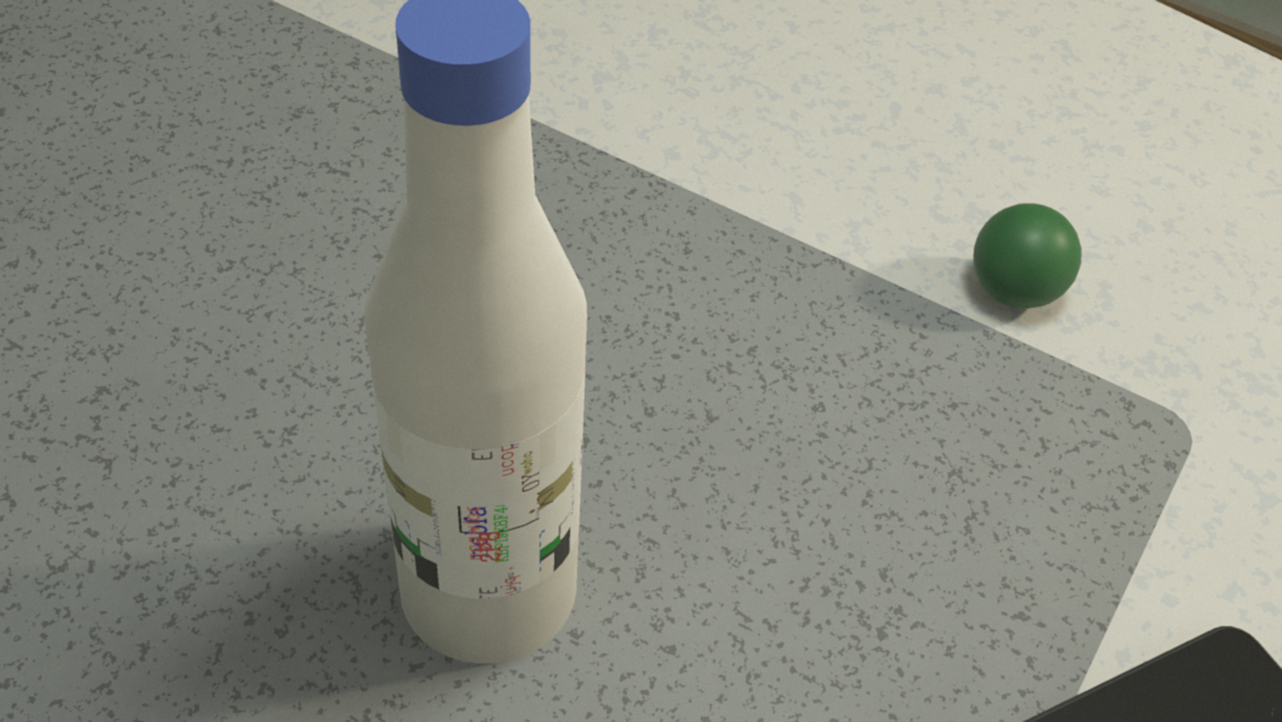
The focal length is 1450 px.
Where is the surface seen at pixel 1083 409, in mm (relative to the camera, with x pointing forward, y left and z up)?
(563, -172, -19)

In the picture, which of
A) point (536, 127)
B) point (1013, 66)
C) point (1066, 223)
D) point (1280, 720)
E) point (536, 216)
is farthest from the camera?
point (1013, 66)

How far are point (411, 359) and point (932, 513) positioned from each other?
233 mm

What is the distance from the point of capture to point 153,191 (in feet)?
2.017

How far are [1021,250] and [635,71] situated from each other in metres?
0.215

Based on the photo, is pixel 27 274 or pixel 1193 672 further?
pixel 27 274

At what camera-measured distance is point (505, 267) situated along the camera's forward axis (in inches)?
14.07

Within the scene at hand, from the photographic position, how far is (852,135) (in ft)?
2.185

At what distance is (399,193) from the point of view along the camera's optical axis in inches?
24.49

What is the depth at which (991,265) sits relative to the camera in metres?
0.577

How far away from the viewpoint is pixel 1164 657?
1.581 feet

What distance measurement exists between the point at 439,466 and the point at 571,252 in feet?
0.726

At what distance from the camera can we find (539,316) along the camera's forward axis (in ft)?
1.213

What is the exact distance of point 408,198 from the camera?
1.161 feet

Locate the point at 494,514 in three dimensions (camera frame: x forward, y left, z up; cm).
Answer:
(41.3, 4.2, -4.4)

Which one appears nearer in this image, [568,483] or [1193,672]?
[568,483]

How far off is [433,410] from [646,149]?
29.8 centimetres
